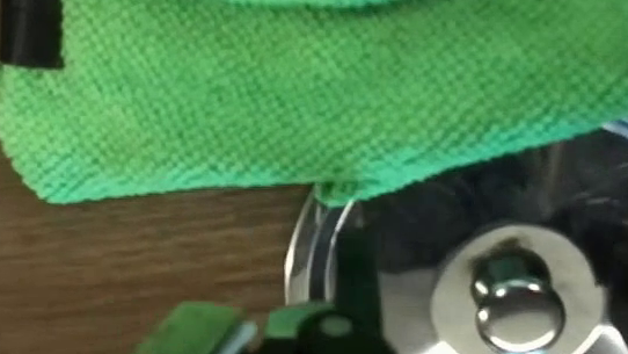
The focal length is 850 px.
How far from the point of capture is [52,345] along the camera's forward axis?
0.677ft

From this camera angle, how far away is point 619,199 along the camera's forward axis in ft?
0.576

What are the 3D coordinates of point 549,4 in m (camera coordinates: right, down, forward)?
(0.042, -0.031, 0.150)

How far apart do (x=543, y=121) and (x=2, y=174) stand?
12.0 cm

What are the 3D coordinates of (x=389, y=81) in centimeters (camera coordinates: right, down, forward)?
(1.4, -1.8, 16.0)

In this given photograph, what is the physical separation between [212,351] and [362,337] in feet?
0.072

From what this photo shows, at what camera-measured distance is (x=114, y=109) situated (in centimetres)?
17.3

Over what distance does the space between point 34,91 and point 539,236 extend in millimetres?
108

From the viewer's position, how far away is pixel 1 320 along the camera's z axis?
0.207 metres

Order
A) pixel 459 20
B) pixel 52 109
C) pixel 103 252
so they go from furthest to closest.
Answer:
pixel 103 252 → pixel 52 109 → pixel 459 20

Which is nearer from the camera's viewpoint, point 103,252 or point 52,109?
point 52,109

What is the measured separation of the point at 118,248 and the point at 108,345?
2.5cm

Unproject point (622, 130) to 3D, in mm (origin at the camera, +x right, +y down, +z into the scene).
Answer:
(64, -10, 172)

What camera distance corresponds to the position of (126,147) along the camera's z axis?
6.82 inches

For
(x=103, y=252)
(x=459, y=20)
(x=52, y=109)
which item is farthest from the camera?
(x=103, y=252)

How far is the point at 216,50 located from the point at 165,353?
7.4 centimetres

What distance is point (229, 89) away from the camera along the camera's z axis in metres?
0.168

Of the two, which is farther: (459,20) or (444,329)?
(444,329)

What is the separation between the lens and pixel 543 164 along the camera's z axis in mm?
176

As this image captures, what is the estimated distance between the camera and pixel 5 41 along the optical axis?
0.583ft

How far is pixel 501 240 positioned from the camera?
0.176 m
